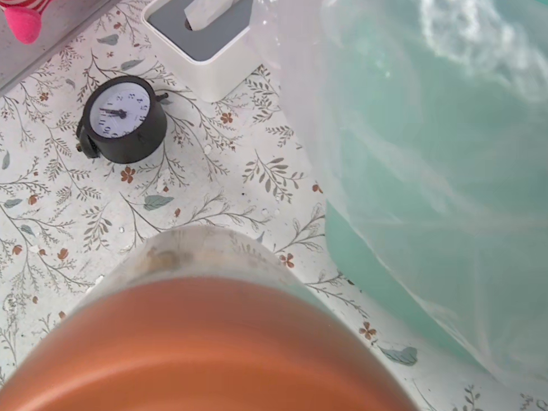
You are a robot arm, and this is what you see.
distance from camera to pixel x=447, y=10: 88 millimeters.
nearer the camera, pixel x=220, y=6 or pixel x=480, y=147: Pixel x=480, y=147.
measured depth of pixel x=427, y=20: 92 millimeters.
